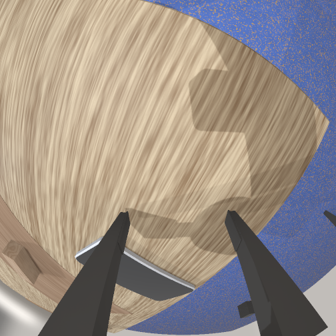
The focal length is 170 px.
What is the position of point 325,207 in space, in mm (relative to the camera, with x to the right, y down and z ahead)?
(1412, 371, 1013)

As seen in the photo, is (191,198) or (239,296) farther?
(239,296)

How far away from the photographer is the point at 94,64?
0.089 meters

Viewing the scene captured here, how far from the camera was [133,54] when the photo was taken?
0.088 m

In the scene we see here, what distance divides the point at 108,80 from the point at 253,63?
0.323 feet

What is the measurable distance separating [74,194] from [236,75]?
15.8cm

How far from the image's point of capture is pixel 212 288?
1445 mm

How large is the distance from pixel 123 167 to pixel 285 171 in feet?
0.449

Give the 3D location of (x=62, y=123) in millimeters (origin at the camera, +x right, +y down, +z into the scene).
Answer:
(-79, -32, 106)

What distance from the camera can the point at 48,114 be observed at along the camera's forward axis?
10.2cm

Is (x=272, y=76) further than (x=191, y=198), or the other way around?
(x=191, y=198)

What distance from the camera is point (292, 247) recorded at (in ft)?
3.992

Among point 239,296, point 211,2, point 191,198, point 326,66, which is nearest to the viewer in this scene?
point 191,198

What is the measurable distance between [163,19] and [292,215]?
142.6cm

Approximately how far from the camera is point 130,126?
0.356 ft

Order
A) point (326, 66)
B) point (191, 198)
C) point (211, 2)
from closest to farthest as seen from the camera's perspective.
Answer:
point (191, 198)
point (211, 2)
point (326, 66)

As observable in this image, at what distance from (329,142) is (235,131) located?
4.105ft

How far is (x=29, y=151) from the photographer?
0.115 metres

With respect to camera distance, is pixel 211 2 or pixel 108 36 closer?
pixel 108 36

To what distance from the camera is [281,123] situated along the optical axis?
0.348ft

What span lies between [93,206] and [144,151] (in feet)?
0.237

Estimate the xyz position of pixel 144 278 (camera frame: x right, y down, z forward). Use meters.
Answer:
(-0.028, 0.139, 0.178)

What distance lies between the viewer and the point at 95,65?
3.53 inches
